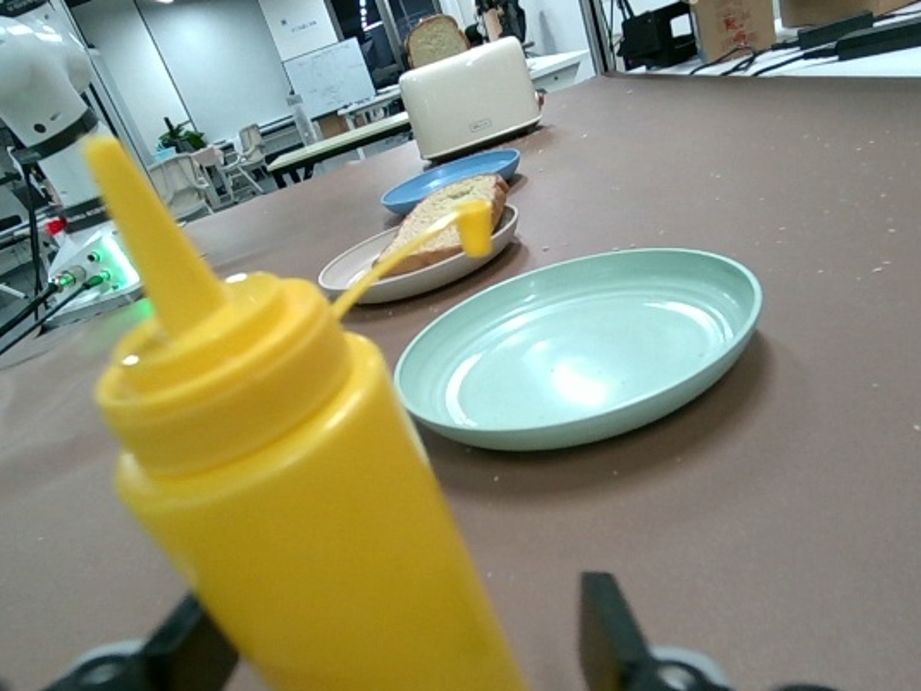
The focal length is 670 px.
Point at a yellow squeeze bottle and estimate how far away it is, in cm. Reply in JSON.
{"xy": [272, 466], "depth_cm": 9.5}
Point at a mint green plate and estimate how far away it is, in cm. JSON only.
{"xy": [579, 350], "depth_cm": 38.0}
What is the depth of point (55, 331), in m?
0.942
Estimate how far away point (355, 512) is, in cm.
10.3
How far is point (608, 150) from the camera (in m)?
0.863
